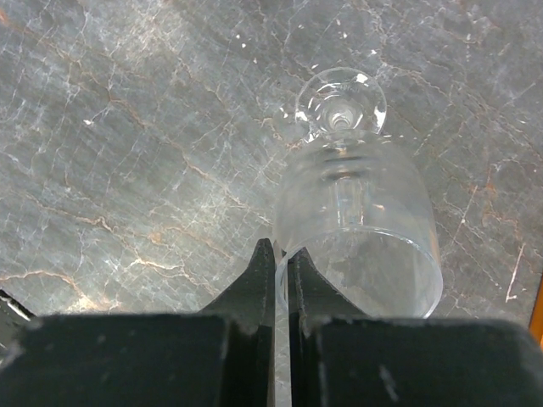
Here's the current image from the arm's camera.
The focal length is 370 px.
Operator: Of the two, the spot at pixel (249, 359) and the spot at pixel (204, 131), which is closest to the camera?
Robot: spot at pixel (249, 359)
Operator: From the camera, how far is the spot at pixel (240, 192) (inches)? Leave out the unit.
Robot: 12
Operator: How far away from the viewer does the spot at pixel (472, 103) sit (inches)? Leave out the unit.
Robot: 12
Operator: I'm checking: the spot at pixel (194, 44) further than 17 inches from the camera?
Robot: no
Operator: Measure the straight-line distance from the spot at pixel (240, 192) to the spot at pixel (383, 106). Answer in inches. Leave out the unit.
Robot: 5
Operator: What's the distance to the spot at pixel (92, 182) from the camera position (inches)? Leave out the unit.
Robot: 12
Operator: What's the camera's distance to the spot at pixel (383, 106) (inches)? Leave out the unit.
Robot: 12
